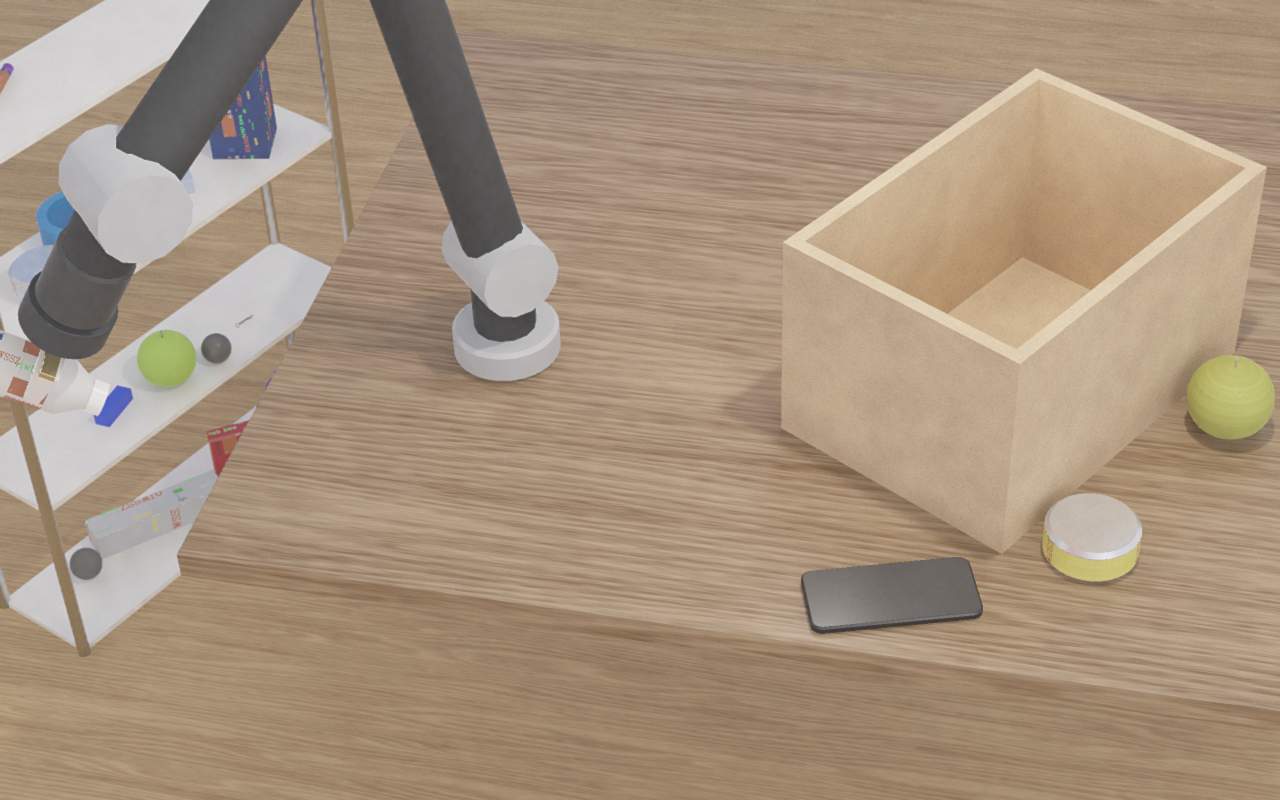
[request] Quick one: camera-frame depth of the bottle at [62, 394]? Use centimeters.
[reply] Depth: 201 centimeters.
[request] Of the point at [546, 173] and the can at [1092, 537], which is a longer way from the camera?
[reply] That would be the point at [546, 173].
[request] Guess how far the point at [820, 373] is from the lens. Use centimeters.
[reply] Around 212 centimeters.
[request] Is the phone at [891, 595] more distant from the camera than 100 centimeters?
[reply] yep
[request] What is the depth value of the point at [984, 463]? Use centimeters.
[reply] It's about 202 centimeters away.
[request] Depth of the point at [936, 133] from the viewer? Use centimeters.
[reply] 258 centimeters from the camera.
